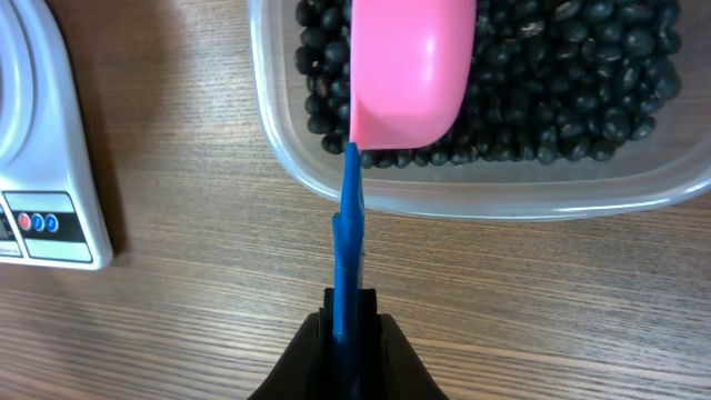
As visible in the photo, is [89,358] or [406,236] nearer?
[406,236]

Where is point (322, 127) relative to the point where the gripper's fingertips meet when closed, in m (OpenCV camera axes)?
(-0.012, -0.065, 0.056)

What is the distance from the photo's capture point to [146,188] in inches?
9.88

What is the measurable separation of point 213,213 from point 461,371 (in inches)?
7.31

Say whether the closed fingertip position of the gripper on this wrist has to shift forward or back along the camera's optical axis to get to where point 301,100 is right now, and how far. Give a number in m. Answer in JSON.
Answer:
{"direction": "forward", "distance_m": 0.055}

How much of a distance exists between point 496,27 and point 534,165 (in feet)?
0.198

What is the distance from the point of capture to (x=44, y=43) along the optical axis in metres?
0.221

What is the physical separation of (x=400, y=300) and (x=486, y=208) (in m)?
0.113

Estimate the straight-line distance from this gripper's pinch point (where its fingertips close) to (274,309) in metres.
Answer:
0.162

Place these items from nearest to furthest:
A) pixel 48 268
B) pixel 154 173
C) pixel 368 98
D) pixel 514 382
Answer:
pixel 368 98
pixel 514 382
pixel 154 173
pixel 48 268

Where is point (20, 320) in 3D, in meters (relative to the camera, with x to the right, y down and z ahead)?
(-0.302, 0.110, 0.325)

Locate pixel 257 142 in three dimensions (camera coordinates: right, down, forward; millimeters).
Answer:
(-58, -34, 219)

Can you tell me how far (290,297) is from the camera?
23.8 cm

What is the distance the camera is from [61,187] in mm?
242

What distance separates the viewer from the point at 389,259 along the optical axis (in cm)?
21.2

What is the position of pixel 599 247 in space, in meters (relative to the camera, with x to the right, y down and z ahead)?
(0.125, 0.024, 0.180)

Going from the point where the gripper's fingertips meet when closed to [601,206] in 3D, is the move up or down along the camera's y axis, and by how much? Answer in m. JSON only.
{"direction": "up", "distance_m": 0.033}

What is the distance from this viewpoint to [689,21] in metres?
0.126

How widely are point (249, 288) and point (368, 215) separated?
0.101m

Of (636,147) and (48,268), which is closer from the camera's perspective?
(636,147)

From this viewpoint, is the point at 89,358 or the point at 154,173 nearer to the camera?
the point at 154,173

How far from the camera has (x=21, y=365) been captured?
1.117 ft

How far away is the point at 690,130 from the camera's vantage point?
130 millimetres

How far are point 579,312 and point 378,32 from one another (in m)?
0.177

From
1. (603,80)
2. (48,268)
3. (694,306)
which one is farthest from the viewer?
(48,268)

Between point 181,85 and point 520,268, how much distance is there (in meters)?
0.228

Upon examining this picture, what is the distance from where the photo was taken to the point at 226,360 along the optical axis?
267mm
